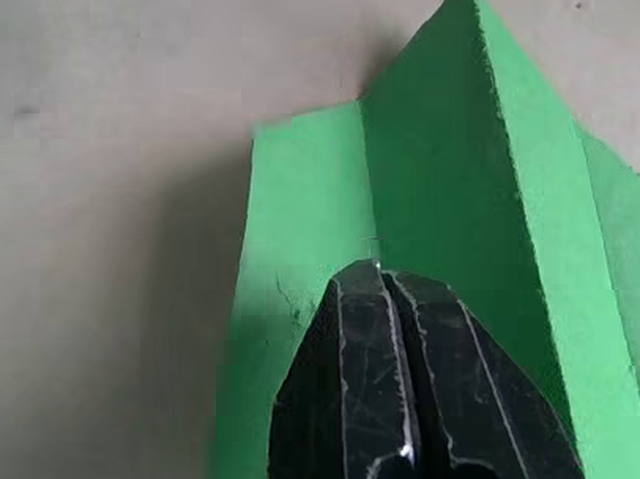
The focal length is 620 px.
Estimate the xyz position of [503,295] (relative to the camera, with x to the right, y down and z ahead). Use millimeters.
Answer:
(35, 11, 117)

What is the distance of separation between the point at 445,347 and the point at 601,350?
0.191ft

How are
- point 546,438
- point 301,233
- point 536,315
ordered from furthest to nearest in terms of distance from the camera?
point 301,233 > point 536,315 > point 546,438

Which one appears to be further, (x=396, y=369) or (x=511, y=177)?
(x=511, y=177)

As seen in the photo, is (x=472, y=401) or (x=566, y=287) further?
(x=566, y=287)

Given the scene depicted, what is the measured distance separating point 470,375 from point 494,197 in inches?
2.62

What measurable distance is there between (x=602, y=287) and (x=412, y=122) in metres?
0.06

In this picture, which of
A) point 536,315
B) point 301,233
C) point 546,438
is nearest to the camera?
point 546,438

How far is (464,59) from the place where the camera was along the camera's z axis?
15.1 centimetres

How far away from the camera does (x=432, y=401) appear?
0.06 m

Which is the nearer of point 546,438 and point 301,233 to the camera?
point 546,438

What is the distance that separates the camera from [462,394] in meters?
0.07

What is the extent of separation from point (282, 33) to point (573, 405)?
4.95 inches

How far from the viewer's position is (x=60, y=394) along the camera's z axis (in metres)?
0.12

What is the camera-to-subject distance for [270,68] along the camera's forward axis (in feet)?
0.56

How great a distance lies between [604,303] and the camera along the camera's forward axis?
121 millimetres

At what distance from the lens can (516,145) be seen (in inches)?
5.14

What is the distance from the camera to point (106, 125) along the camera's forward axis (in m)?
0.15

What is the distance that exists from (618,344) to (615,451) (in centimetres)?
2.1

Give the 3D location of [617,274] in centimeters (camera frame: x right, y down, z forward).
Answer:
(6.5, 0.8, 13.3)

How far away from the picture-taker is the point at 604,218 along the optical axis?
14.4 cm

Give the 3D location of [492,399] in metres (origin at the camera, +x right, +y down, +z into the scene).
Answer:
(0.018, 0.017, 0.065)

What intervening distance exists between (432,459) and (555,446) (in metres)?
0.01
